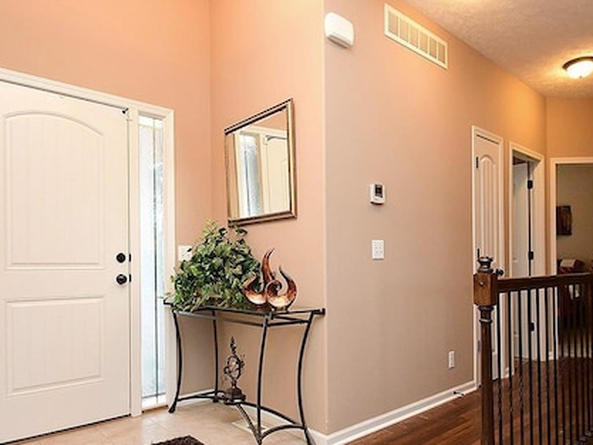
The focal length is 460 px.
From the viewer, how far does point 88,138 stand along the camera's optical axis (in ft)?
10.5

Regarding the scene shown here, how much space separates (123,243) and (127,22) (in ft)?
5.19

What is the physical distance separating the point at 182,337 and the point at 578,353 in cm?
272

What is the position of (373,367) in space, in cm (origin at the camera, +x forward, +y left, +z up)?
(292, -51, -95)

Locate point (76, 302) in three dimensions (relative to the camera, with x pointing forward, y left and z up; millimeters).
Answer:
(3090, 1442, -530)

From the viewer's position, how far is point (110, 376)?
319 centimetres

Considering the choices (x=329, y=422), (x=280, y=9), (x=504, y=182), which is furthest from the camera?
(x=504, y=182)

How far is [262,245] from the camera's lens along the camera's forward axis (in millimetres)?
3258

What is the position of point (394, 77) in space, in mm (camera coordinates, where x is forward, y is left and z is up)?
(3255, -707, 1030)

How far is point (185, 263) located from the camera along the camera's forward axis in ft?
10.3

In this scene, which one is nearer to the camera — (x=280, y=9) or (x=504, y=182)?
(x=280, y=9)

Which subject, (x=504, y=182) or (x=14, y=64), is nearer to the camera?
(x=14, y=64)

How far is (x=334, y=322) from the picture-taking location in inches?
107

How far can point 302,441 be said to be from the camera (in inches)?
108

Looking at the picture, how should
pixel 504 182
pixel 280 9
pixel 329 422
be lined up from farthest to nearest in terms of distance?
pixel 504 182 → pixel 280 9 → pixel 329 422

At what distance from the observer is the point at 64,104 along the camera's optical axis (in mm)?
3129

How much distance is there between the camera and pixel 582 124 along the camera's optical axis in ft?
16.4

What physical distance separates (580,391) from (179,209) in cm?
313

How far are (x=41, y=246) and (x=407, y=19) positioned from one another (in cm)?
297

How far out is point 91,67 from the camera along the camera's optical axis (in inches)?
127

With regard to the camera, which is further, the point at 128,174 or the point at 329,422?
the point at 128,174

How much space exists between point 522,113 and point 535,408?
9.83ft

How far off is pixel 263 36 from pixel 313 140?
3.15ft
